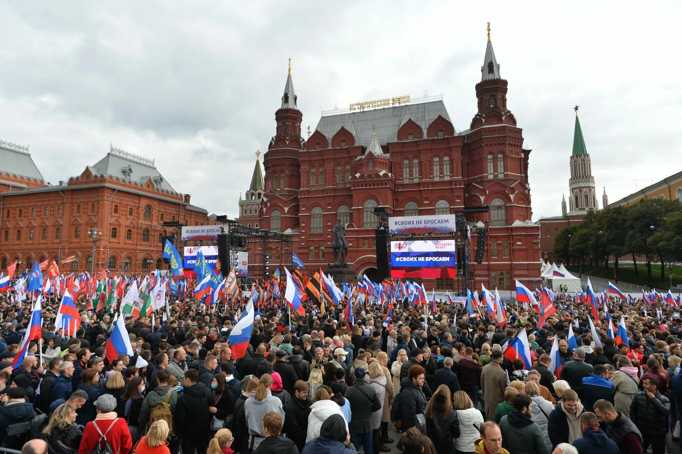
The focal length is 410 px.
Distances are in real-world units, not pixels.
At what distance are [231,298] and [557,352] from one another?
15.3 meters

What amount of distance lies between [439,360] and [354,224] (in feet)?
122

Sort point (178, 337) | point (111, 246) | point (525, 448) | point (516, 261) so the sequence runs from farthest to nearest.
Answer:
point (111, 246) > point (516, 261) > point (178, 337) > point (525, 448)

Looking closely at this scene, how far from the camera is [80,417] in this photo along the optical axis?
216 inches

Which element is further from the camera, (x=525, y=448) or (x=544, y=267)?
(x=544, y=267)

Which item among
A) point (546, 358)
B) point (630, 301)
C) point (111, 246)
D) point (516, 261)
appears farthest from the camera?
point (111, 246)

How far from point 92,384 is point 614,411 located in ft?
21.7

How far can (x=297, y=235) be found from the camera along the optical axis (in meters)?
48.2

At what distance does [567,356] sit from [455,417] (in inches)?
170

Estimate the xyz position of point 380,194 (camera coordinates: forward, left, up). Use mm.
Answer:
(44688, -4330, 3587)

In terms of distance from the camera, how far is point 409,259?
3350 centimetres

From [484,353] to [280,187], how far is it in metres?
45.9

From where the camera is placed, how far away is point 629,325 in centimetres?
1096

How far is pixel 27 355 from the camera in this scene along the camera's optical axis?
21.4ft

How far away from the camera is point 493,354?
22.2 feet

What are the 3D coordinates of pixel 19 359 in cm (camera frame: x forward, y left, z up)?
(665, 521, -214)

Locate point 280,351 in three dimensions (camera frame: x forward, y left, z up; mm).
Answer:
(6926, 1025, -2100)

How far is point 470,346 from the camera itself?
30.0 feet

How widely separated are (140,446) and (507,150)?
45765mm

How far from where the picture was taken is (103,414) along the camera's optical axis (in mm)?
4551

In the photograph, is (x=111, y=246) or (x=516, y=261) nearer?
(x=516, y=261)

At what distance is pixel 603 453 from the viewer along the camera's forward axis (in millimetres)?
4090
